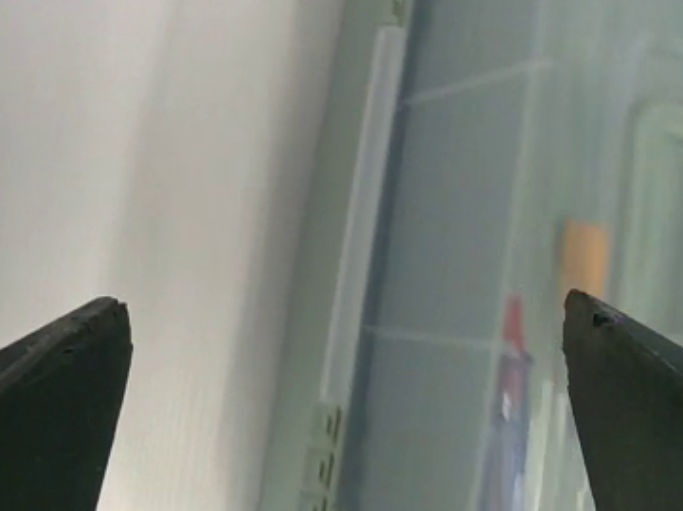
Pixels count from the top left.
[INFO] camera-nearest of the surface at x=312, y=6 and the surface at x=339, y=479: the surface at x=339, y=479
[INFO] sensor-to-surface at x=423, y=396 distance: 31.8 cm
[INFO] closest between the surface at x=311, y=6 and the surface at x=71, y=304: the surface at x=71, y=304
[INFO] the surface at x=267, y=380 depth from viewpoint: 44.0 cm
[INFO] the surface at x=312, y=6 ↔ the surface at x=339, y=479 distance: 28.6 cm
[INFO] 3D dist the surface at x=267, y=380 to the surface at x=423, y=396: 14.6 cm
[INFO] depth at the surface at x=326, y=75: 46.2 cm
[INFO] range the surface at x=311, y=6 to the surface at x=71, y=304: 22.9 cm
